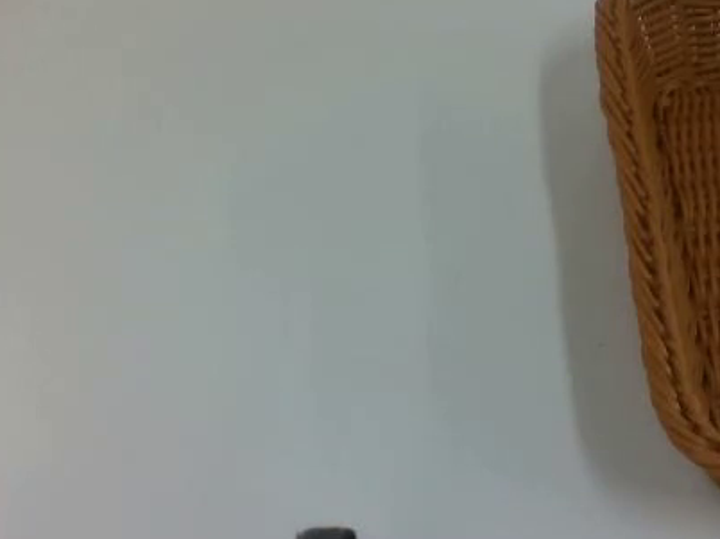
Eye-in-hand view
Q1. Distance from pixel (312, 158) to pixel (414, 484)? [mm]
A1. 197 millimeters

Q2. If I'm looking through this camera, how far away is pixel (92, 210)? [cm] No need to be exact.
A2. 54 centimeters

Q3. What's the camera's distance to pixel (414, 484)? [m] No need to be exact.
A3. 0.43 meters

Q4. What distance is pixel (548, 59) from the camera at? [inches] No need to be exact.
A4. 24 inches

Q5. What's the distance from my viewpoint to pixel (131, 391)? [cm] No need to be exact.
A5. 46 centimeters

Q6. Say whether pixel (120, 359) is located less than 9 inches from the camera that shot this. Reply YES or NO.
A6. NO

